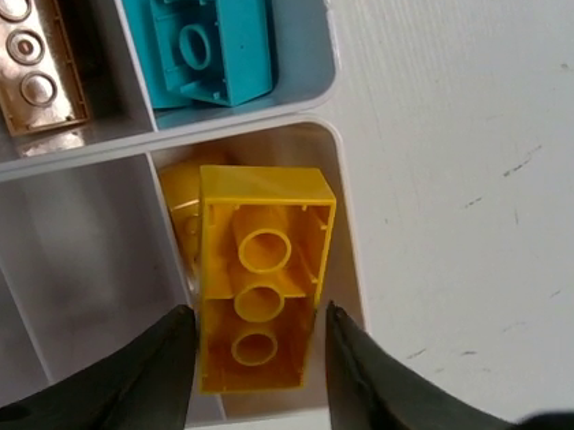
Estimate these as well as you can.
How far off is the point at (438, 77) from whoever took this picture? 30.9 cm
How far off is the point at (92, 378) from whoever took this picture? 9.0 cm
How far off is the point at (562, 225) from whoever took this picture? 36.9 cm
